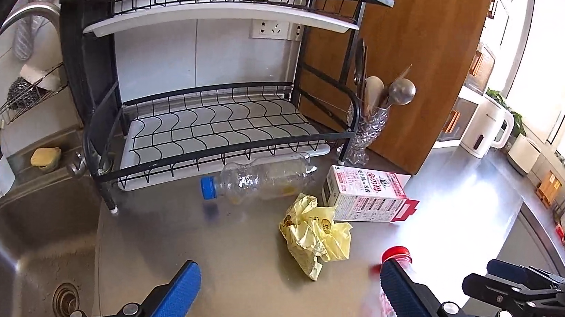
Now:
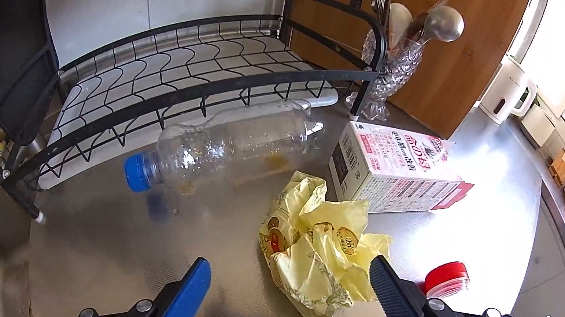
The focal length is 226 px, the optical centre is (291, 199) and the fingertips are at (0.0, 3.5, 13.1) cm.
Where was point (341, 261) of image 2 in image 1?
[321, 233]
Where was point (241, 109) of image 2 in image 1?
[270, 157]
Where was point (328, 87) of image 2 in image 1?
[323, 142]
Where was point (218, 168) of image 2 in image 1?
[254, 190]
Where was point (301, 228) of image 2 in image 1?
[301, 219]
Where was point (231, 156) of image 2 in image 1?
[264, 183]
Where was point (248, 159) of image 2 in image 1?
[273, 185]
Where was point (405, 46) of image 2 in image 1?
[374, 112]
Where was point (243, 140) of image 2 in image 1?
[271, 174]
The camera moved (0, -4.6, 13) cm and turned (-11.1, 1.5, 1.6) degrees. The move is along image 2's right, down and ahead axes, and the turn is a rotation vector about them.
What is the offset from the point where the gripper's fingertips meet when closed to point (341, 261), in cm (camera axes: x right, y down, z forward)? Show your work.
In image 1: (321, 233)
Lens distortion: small
Without the rotation = (321, 233) rotated by (11.1, -1.5, -1.6) degrees = (315, 188)
Disparity in y = 188 - 261 = -73 px
Pixels from centre = 188 - 199 = -11 px
Depth = (focal length * move down - pixels from centre * move ahead) / disparity = (226 * (-4.6) - (-11) * 13) / (-73) = (-1039.6 - (-143)) / (-73) = -896.6 / (-73) = 12.3 cm
Right of the camera = (x - centre x) * depth / focal length = (341 - 291) * 12.3 / 226 = 2.7 cm
Down from the camera = (y - centre y) * depth / focal length = (261 - 199) * 12.3 / 226 = 3.4 cm
From the fingertips = (right, down, depth) - fingertips = (2.7, 3.4, 12.3) - (0.0, 3.5, 13.1) = (2.7, -0.1, -0.8) cm
Would closing now pinch that exact spot? maybe
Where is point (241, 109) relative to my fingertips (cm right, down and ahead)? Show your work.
In image 1: (270, 157)
Lens distortion: too large to triangulate
Depth by eye ~ 17.4 cm
Right of the camera ~ -4.2 cm
Down from the camera ~ -7.4 cm
From the fingertips = (right, down, depth) - fingertips = (-4.2, -7.4, 17.4) - (0.0, 3.5, 13.1) = (-4.2, -10.9, 4.3) cm
Would closing now pinch that exact spot? no
